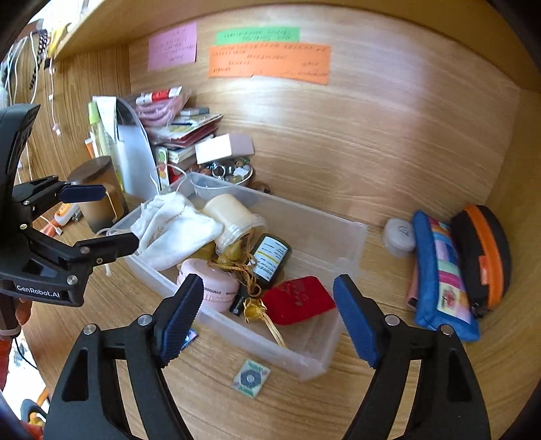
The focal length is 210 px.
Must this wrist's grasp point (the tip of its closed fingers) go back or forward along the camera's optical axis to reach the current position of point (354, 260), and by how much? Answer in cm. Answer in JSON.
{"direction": "forward", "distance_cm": 5.1}

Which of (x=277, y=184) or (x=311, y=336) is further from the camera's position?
(x=277, y=184)

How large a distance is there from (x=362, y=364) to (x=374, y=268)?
14.1 cm

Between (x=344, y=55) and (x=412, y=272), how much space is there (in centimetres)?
33.1

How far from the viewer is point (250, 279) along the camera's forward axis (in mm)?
195

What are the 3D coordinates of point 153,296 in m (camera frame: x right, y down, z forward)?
(-0.140, 0.087, 0.217)

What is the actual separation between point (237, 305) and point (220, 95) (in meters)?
0.333

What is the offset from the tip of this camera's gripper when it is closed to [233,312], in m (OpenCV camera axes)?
(-0.037, 0.053, 0.071)

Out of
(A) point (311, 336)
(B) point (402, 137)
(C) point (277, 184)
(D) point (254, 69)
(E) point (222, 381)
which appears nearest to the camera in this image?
(E) point (222, 381)

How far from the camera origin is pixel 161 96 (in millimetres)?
281

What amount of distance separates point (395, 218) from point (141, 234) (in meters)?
0.377

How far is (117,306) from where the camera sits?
19.6 centimetres

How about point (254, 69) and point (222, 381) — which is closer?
point (222, 381)

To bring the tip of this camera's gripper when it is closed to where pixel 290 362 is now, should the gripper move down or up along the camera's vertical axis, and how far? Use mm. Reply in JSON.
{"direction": "down", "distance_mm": 63}

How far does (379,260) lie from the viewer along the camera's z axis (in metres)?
0.278

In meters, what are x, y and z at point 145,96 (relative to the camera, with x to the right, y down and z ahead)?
(-0.222, -0.234, 0.279)

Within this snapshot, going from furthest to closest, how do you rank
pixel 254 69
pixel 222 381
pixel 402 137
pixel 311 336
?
pixel 254 69 > pixel 402 137 > pixel 311 336 > pixel 222 381

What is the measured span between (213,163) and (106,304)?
27.0cm

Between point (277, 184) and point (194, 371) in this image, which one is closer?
point (194, 371)

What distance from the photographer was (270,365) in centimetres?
17.1

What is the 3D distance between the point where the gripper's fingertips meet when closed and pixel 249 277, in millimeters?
73

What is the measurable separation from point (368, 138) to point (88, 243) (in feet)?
1.121

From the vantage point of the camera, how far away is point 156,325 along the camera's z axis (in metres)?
0.065

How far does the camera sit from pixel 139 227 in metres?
0.213

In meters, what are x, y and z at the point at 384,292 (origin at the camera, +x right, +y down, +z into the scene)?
(0.156, 0.090, 0.236)

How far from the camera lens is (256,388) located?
0.475 feet

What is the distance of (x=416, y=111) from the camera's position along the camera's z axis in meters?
0.203
